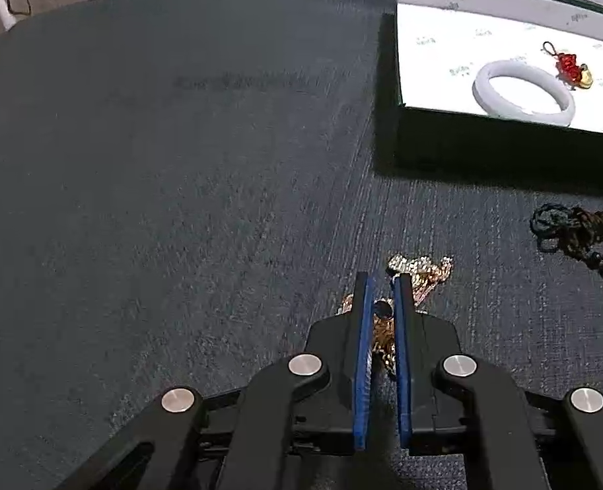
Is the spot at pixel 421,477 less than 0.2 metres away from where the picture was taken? yes
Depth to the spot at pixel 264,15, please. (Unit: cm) Approximately 29.4 centimetres.
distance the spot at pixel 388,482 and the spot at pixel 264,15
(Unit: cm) Straight line: 32.3 centimetres.
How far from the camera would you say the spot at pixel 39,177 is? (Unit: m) 0.202 metres or so.
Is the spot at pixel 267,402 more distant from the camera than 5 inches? no
